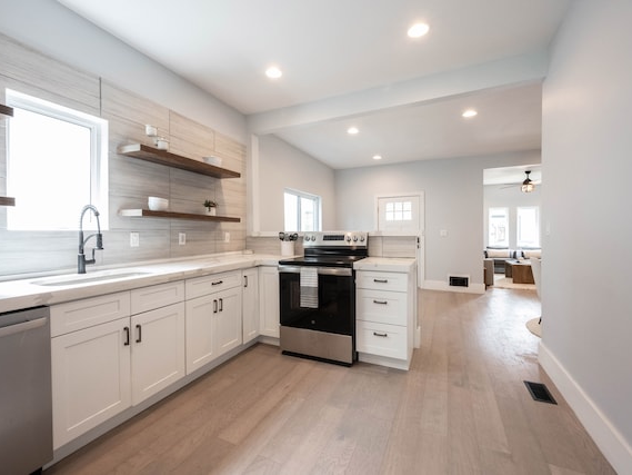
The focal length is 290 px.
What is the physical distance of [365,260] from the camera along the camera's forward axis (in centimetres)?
264

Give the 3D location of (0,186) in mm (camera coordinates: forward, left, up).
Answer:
(1564, 1751, 284)

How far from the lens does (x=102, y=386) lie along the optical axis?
1.54 metres

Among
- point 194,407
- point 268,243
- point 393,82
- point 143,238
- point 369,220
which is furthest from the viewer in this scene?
point 369,220

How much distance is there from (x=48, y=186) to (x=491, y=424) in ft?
10.5

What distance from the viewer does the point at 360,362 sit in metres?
2.60

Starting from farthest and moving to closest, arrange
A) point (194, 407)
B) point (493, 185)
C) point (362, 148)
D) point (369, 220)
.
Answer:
point (493, 185) > point (369, 220) > point (362, 148) > point (194, 407)

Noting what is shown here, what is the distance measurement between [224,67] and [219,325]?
2.29m

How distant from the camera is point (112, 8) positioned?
1.89 meters

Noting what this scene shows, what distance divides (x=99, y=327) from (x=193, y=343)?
0.74 metres

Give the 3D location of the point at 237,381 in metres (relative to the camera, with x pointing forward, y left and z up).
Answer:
(2.25, 0.62, -1.12)

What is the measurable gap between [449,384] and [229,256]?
2.38 metres

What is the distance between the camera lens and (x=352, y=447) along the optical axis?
1.57 metres

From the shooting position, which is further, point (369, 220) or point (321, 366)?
point (369, 220)

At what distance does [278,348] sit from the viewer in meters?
2.89

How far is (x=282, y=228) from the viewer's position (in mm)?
4710

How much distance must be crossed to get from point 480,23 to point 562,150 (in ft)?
3.56

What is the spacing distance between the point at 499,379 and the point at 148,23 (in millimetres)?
3738

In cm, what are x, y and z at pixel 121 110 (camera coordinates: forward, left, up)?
(219, 150, 98)

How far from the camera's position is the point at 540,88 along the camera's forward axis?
307 centimetres

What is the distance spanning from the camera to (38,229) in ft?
5.68

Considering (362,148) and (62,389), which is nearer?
(62,389)
